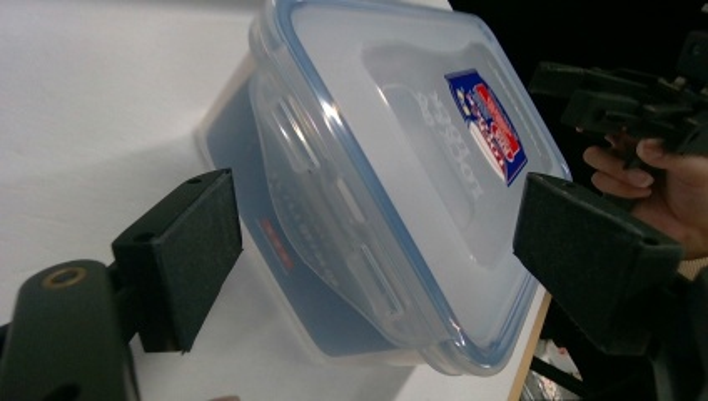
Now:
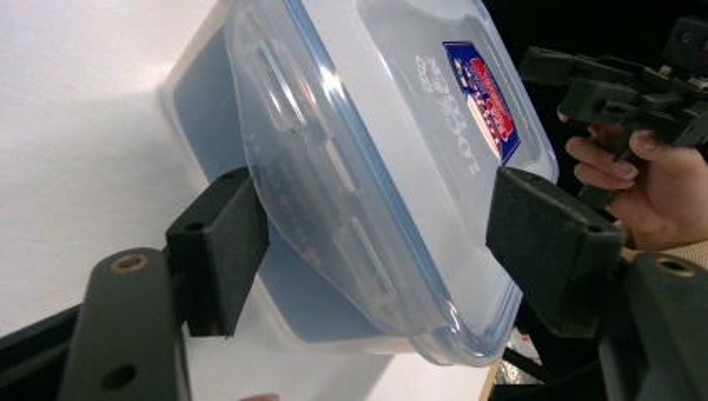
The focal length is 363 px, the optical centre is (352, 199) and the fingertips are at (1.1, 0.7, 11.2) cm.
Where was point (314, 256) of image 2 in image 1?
[332, 278]
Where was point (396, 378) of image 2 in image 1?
[419, 389]
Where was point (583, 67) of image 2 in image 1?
[595, 80]
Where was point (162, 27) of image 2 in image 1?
[198, 80]
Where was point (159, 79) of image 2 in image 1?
[194, 123]
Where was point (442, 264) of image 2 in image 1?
[445, 285]
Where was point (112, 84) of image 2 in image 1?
[154, 132]
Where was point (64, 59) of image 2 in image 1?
[116, 114]
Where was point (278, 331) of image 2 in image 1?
[303, 346]
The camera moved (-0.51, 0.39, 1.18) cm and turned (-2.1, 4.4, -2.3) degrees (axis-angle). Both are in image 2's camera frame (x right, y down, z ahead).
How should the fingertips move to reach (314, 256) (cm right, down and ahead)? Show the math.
Same point in image 1: (332, 278)
Lens distortion: small
With the camera's turn undone = (332, 278) rotated by (2.1, -4.4, 2.3) degrees = (301, 263)
Disparity in x = 301 − 314 = -13 px
Pixels from centre = 301 − 352 = -51 px
Depth = (focal length × move right − pixels from centre × move ahead) / disparity = (363 × (-0.51) − (-51) × 1.18) / (-13) = (-185.13 − (-60.18)) / (-13) = -124.95 / (-13) = 9.6 cm
Right of the camera = (x − centre x) × depth / focal length = (314 − 352) × 9.6 / 363 = -1.0 cm
Down from the camera = (y − centre y) × depth / focal length = (256 − 199) × 9.6 / 363 = 1.5 cm
From the fingertips = (right, down, depth) − fingertips = (-1.0, 1.5, 9.6) − (1.1, 0.7, 11.2) = (-2.1, 0.8, -1.6) cm
Between the fingers? maybe
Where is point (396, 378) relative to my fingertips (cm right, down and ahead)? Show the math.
Same point in image 1: (419, 389)
Lens distortion: small
With the camera's turn undone = (419, 389) rotated by (2.1, -4.4, 2.3) degrees = (382, 372)
Disparity in x = 382 − 396 = -14 px
Pixels from centre = 382 − 352 = 30 px
Depth = (focal length × move right − pixels from centre × move ahead) / disparity = (363 × (-0.51) − 30 × 1.18) / (-14) = (-185.13 − 35.4) / (-14) = -220.53 / (-14) = 15.8 cm
Right of the camera = (x − centre x) × depth / focal length = (396 − 352) × 15.8 / 363 = 1.9 cm
Down from the camera = (y − centre y) × depth / focal length = (378 − 199) × 15.8 / 363 = 7.8 cm
From the fingertips = (right, down, depth) − fingertips = (1.9, 7.8, 15.8) − (1.1, 0.7, 11.2) = (0.8, 7.1, 4.6) cm
Between the fingers? no
